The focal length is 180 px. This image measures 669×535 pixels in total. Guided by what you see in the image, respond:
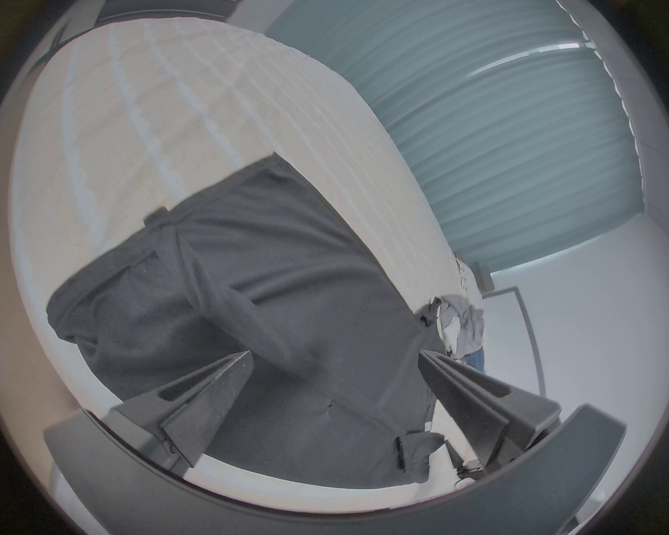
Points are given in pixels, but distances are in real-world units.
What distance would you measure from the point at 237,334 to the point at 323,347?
0.089m

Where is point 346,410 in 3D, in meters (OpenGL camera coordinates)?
(0.015, -0.162, -0.171)

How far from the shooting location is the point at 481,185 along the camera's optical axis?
1116mm

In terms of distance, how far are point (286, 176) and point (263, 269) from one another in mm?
125

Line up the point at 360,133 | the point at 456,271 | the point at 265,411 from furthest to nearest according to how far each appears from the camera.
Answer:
the point at 456,271
the point at 360,133
the point at 265,411

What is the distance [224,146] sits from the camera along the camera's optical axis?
16.3 cm

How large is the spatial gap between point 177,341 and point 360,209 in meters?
0.333

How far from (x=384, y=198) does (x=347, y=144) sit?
171 millimetres

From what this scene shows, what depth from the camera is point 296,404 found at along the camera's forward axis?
5.33 inches

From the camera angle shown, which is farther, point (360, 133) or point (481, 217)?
point (481, 217)

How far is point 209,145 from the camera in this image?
149mm

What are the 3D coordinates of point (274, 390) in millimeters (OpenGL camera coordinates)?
(-49, -101, -127)

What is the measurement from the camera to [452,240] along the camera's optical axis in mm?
1496

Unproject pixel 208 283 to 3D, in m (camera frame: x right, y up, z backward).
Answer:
(-0.094, -0.012, -0.119)

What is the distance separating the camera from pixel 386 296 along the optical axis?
11.96 inches

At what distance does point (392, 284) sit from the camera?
33.7 cm

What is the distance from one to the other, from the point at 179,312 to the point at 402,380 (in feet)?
1.099

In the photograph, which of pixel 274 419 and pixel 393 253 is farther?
pixel 393 253

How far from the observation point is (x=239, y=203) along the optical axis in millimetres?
159

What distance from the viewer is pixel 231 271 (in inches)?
5.43

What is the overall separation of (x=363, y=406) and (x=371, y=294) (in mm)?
157

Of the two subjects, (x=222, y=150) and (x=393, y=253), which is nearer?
(x=222, y=150)

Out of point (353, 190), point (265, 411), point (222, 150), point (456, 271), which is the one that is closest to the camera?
point (265, 411)
